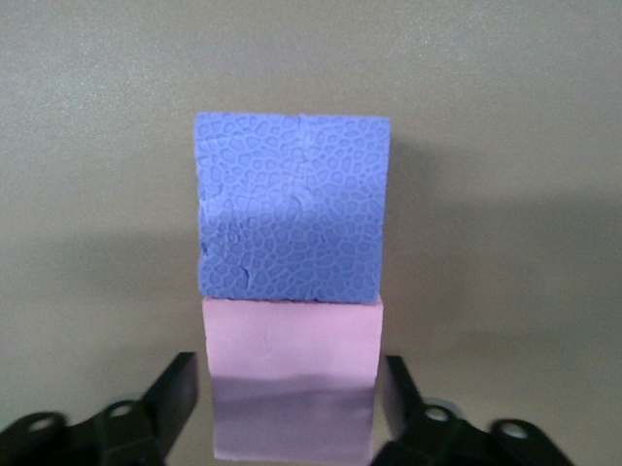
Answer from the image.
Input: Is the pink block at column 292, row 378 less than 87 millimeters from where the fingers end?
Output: yes
